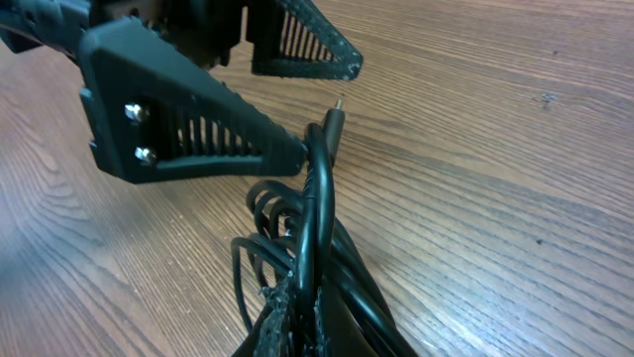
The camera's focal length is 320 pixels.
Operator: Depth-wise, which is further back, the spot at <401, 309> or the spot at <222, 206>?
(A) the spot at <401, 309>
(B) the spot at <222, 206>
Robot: B
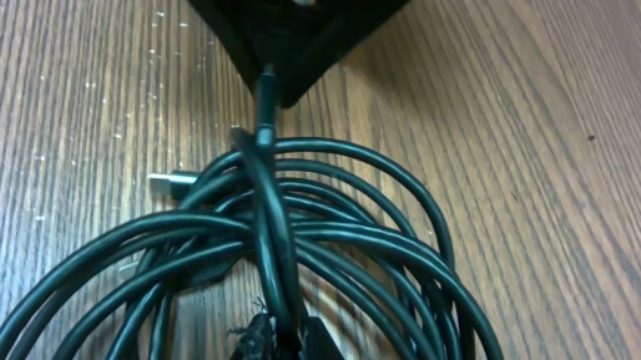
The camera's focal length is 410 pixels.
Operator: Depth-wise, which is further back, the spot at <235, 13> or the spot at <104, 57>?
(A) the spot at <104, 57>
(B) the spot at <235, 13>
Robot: A
